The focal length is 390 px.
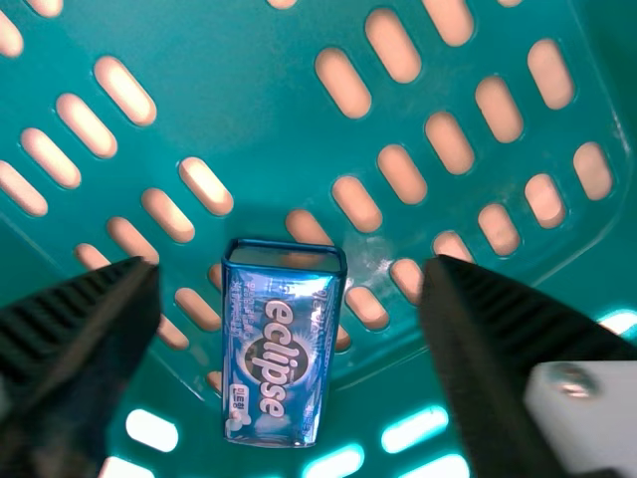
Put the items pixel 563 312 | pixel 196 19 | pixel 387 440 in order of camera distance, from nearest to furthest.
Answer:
1. pixel 563 312
2. pixel 196 19
3. pixel 387 440

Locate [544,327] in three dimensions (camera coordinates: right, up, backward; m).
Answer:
(0.049, -0.020, -0.083)

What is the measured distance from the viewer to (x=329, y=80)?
12.0 cm

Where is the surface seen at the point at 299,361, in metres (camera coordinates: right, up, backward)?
(-0.007, -0.046, -0.138)

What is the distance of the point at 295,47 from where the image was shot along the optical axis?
0.116 metres

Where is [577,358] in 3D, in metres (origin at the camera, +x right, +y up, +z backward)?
(0.050, -0.024, -0.073)

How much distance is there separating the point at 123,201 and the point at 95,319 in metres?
0.058

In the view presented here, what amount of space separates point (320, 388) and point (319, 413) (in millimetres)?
13

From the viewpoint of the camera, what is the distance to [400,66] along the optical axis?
0.389 ft

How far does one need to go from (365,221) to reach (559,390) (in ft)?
0.278

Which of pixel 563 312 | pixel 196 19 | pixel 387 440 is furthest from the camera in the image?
pixel 387 440

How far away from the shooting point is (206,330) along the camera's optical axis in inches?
6.11

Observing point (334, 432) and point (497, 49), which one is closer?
point (497, 49)

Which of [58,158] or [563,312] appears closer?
[563,312]

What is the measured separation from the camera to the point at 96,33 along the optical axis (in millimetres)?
114

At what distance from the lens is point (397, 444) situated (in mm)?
138

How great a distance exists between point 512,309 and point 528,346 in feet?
0.044

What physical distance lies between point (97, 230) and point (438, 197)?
122mm

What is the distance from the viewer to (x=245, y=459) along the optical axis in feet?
0.521

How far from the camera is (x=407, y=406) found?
0.478 feet

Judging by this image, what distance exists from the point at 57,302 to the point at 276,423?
3.64 inches

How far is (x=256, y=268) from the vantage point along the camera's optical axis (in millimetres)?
124
